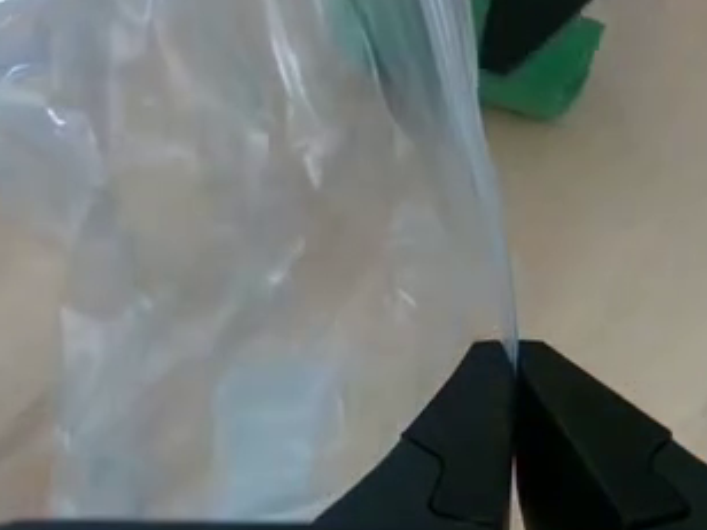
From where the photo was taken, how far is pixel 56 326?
26.4 centimetres

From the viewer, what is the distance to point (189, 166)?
286 millimetres

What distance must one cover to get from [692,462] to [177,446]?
19.5 cm

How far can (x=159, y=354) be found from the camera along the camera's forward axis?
0.831 feet

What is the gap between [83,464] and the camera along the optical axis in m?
0.238

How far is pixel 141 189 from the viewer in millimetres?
285

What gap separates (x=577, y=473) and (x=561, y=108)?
0.818 feet

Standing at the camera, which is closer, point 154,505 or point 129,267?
point 154,505

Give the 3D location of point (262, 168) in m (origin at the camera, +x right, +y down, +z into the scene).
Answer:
(-0.033, -0.036, 0.281)

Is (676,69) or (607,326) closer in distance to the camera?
(607,326)

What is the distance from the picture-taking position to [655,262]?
26.2cm

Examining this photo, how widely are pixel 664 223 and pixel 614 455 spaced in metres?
0.226

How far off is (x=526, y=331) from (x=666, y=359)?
0.157ft

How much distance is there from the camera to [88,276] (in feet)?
0.894

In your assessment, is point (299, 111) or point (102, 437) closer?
point (102, 437)

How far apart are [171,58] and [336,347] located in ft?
0.475

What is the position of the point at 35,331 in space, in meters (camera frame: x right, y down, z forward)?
(-0.107, 0.023, 0.264)

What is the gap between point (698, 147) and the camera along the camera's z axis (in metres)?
0.288

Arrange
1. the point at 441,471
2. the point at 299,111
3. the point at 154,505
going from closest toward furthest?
the point at 441,471 → the point at 154,505 → the point at 299,111

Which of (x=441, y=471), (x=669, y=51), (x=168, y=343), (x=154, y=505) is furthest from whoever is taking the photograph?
(x=669, y=51)

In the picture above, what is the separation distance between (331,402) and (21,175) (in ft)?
0.512

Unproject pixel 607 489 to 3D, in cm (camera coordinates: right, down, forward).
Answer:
(2.2, 1.9, 6.2)

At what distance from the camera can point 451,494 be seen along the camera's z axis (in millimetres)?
63
